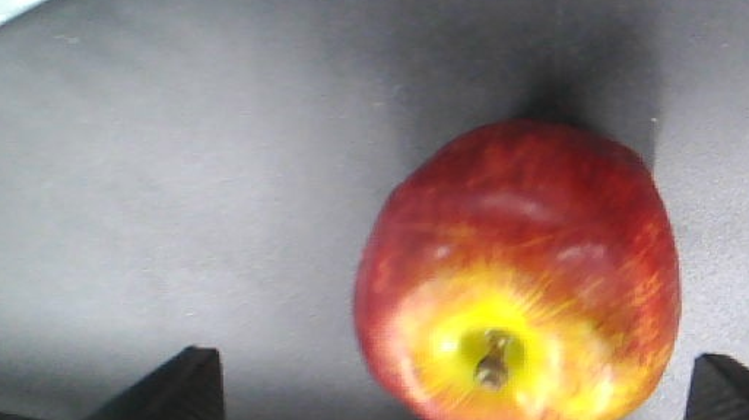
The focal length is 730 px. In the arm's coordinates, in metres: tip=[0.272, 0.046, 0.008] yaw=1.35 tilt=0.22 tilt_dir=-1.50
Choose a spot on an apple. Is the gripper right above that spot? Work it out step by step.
Apple: pixel (517, 283)
Where the gripper would land: (489, 329)
Error right in the image ~ 0.005 m
Error up in the image ~ 0.011 m
Image right, in the arm's axes = (cos(yaw), sin(yaw)) = (cos(1.35), sin(1.35)) = (0.219, 0.976)
Image up, in the arm's axes = (-sin(yaw), cos(yaw)) = (-0.976, 0.219)
Move = error right * image right + error up * image up = 0.005 * (0.219, 0.976) + 0.011 * (-0.976, 0.219) = (-0.010, 0.007) m
Goal = tip + move = (0.272, 0.046) + (-0.010, 0.007) = (0.262, 0.053) m
Length of the move = sqrt((-0.010)**2 + 0.007**2) = 0.012 m
Lined up (within 0.02 m)? 0.012 < 0.02, so yes
